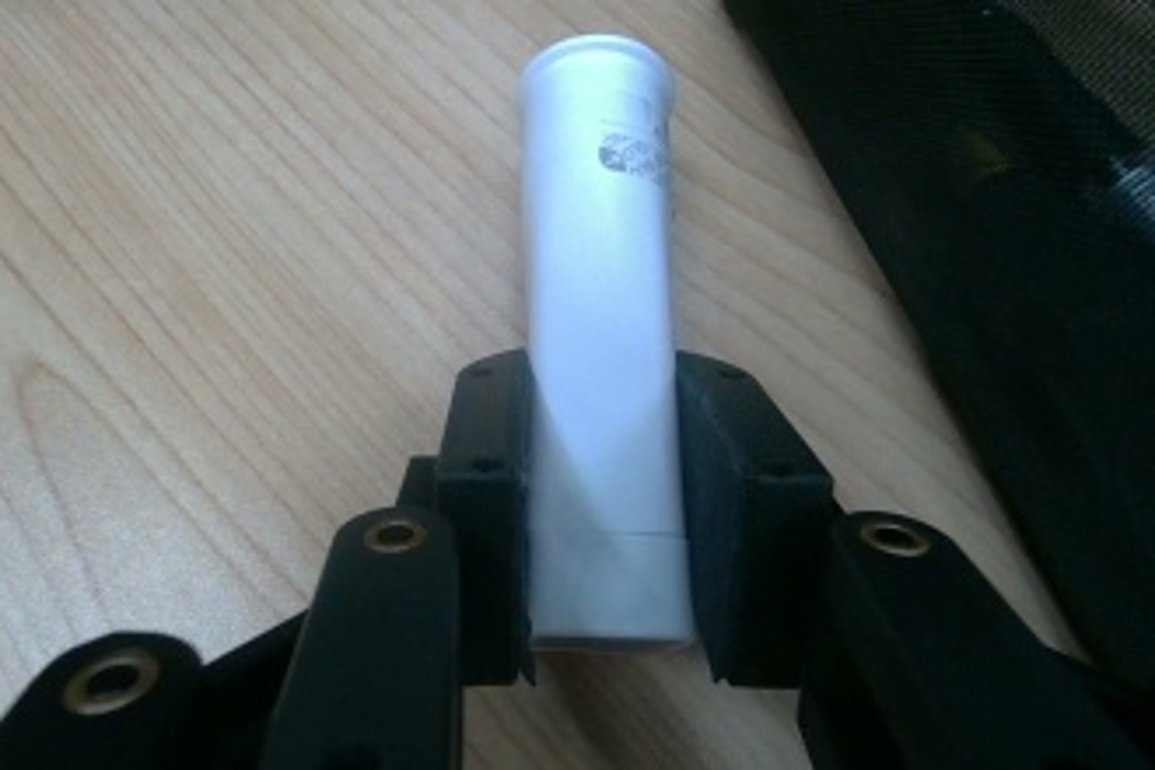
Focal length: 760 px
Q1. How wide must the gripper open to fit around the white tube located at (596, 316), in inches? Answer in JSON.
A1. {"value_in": 0.7}

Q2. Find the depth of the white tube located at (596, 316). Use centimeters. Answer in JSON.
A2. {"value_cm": 9.5}

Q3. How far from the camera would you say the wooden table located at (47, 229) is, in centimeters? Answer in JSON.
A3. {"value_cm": 12.9}

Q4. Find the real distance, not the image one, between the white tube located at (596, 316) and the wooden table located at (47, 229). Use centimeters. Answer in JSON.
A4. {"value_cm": 9.8}

